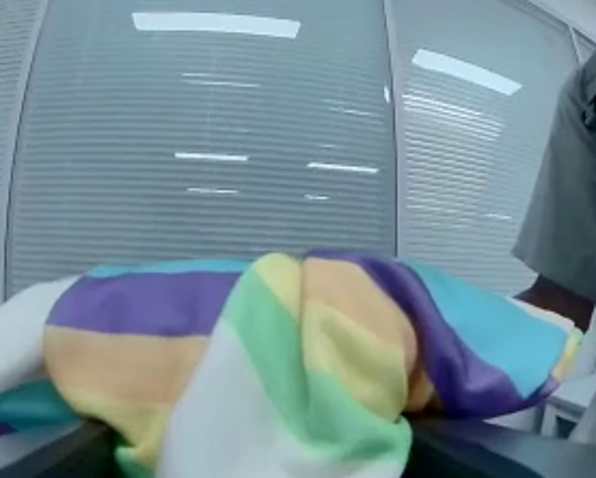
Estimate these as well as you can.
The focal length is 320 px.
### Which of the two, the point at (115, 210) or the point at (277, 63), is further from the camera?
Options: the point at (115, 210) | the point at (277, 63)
the point at (277, 63)

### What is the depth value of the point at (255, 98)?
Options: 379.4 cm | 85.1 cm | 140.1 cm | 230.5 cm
85.1 cm

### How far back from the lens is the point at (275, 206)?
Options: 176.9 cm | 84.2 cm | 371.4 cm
84.2 cm

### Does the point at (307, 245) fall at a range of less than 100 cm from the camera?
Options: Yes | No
Yes

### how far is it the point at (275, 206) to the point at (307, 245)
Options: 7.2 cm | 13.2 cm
13.2 cm

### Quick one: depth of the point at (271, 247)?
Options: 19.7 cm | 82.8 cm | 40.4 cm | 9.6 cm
82.8 cm

